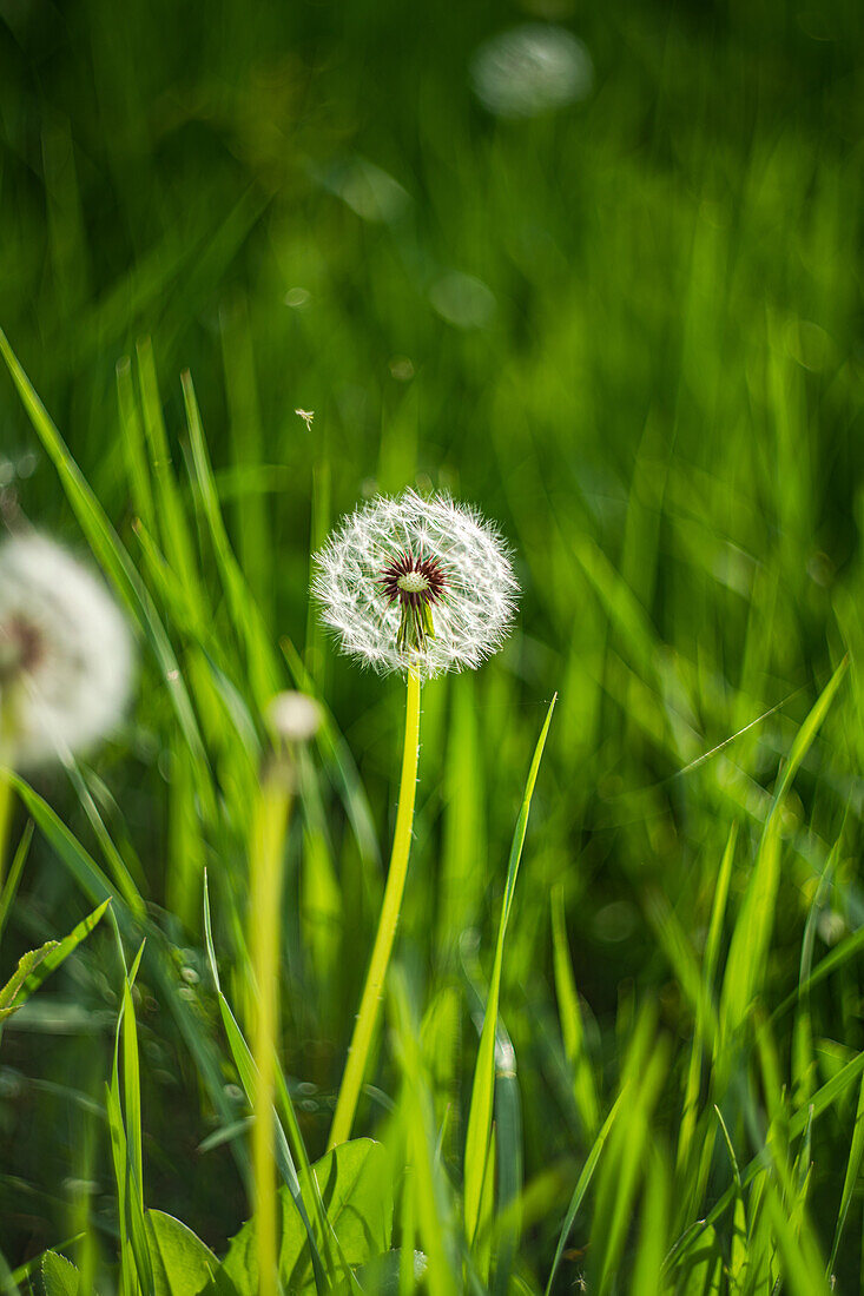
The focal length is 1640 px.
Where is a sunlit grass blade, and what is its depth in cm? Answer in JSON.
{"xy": [492, 1018], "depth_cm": 34.1}
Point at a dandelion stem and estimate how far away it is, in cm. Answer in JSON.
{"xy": [383, 925], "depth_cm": 35.6}
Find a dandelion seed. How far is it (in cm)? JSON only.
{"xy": [415, 586], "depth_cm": 35.1}
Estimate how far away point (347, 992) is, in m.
0.435
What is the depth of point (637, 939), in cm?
46.9
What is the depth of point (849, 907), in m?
0.426
